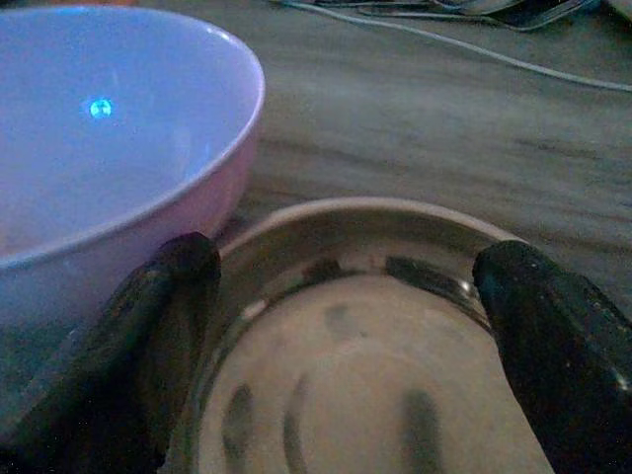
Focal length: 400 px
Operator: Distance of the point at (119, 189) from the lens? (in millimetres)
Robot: 172
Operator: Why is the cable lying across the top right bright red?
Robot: It isn't red; it's whitish.
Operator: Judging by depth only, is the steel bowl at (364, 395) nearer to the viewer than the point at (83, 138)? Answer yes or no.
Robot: yes
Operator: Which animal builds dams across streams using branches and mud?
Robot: The beaver
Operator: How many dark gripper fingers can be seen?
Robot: Two
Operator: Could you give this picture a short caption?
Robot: Gripper over a shiny dish beside a bowl
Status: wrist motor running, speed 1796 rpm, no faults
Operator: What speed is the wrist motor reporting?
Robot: The wrist motor is reporting a speed of 1796 rpm.
